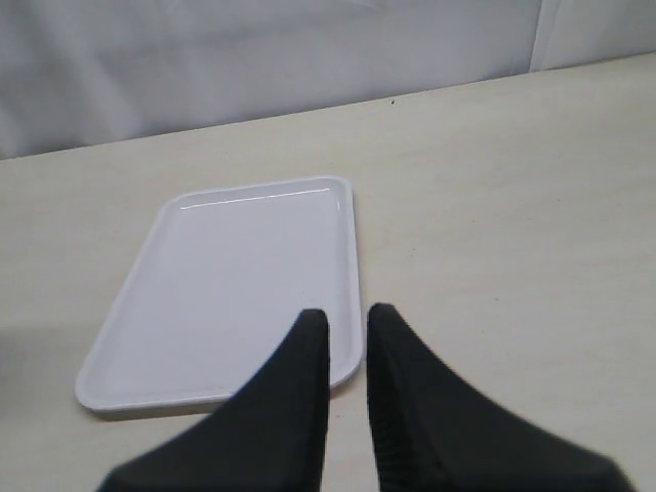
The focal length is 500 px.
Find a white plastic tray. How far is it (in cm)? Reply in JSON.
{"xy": [231, 263], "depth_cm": 46.1}
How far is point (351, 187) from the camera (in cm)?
52.1
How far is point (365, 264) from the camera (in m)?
0.433
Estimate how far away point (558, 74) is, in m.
0.715
